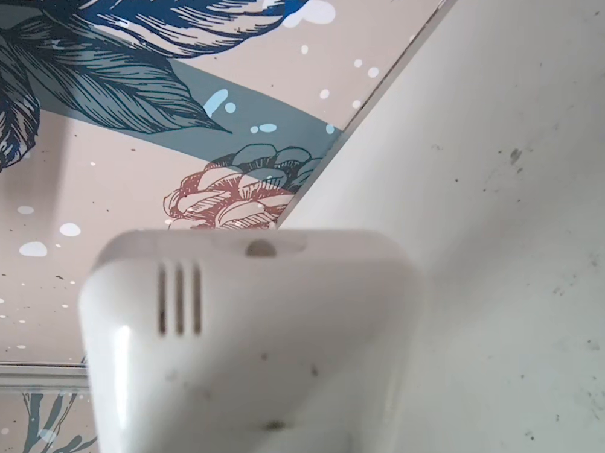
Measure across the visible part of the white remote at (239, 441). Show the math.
True span ~ 5.1 cm
Opposite edges: (98, 441), (393, 441)
Apparent span = 393 - 98 = 295 px
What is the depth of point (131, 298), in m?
0.057
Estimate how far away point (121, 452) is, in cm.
6.7
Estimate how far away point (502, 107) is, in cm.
23.2
